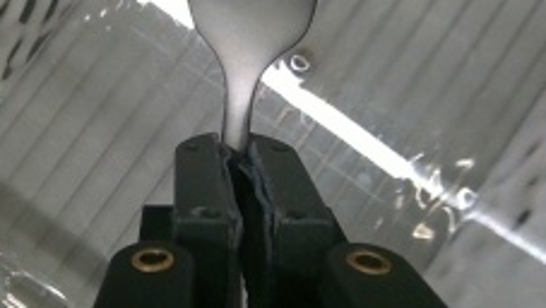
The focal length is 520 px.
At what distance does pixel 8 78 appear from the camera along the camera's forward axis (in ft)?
0.513

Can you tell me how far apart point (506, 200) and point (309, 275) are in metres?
0.119

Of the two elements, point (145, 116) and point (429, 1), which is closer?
point (145, 116)

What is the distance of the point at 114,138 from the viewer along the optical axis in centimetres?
16.8

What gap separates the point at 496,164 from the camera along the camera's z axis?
0.629 feet

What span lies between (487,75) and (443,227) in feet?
0.176

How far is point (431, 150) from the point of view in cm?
18.8

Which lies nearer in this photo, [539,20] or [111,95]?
[111,95]

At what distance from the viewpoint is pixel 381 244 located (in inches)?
7.24

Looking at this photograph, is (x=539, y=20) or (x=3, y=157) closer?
(x=3, y=157)

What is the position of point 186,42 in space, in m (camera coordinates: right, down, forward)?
(-0.029, -0.038, 0.174)

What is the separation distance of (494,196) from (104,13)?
14.0cm

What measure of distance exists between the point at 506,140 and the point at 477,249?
0.042m

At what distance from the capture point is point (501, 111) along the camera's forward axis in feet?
0.632

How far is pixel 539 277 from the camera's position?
0.467ft

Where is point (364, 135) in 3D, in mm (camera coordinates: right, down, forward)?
(30, -6, 184)

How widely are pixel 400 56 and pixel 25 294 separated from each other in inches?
5.86

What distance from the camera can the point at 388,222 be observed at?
7.27 inches

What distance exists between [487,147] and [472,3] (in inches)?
1.97

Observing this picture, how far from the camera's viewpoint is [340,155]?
0.183 meters

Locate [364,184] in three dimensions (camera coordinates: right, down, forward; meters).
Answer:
(0.029, 0.010, 0.184)
